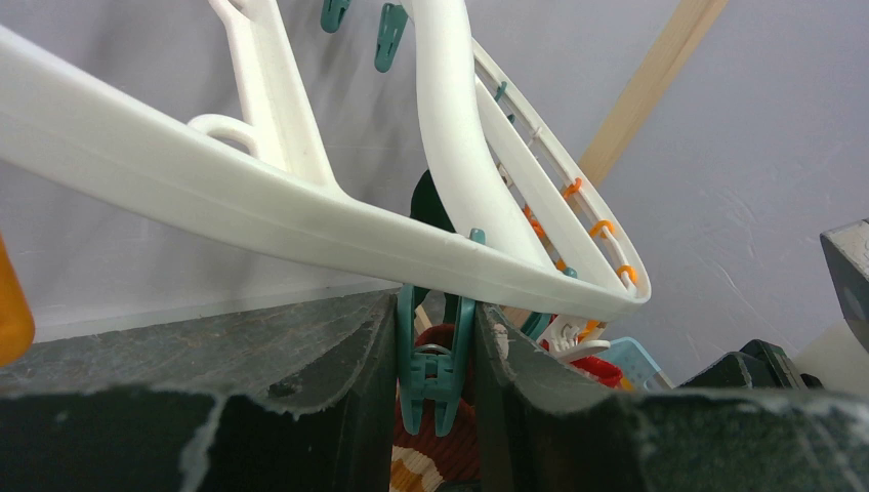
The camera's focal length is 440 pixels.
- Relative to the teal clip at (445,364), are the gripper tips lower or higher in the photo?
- higher
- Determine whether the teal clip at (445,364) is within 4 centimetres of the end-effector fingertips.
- yes
